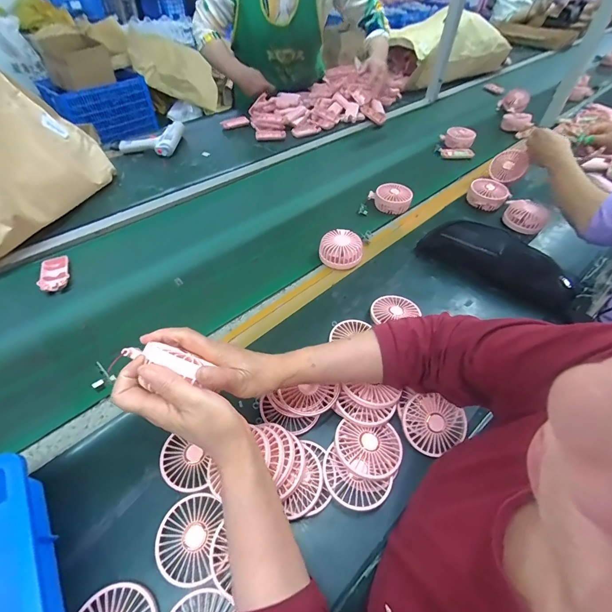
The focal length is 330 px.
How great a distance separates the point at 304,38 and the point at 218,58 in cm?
32.9

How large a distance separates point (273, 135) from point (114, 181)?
0.50 metres

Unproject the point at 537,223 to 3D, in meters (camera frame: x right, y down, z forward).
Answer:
(0.517, -0.185, 0.729)

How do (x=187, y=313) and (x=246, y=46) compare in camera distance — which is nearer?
(x=187, y=313)

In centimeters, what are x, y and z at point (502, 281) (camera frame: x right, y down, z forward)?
(38.8, -4.9, 64.5)

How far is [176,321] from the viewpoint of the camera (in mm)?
610

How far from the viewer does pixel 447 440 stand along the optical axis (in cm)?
45.0

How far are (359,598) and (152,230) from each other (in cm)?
73.0

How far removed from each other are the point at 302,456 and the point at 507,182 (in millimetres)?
843

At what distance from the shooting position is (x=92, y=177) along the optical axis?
803 mm

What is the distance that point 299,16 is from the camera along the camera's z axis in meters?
1.16

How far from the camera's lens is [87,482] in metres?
0.42

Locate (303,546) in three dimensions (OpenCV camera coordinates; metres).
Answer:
(-0.003, 0.283, 0.383)

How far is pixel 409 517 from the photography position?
12.73 inches

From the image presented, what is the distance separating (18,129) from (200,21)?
31.64 inches

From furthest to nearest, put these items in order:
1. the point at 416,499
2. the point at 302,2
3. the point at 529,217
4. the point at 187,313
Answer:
the point at 302,2, the point at 529,217, the point at 187,313, the point at 416,499

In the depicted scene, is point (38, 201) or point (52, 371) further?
point (38, 201)

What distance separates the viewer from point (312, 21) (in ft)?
3.89

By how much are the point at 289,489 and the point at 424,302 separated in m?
0.40

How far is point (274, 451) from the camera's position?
399 mm

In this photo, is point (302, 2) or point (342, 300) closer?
point (342, 300)

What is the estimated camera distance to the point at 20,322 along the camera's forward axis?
1.841 ft

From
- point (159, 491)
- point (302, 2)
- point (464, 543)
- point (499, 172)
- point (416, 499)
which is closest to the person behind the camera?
point (464, 543)
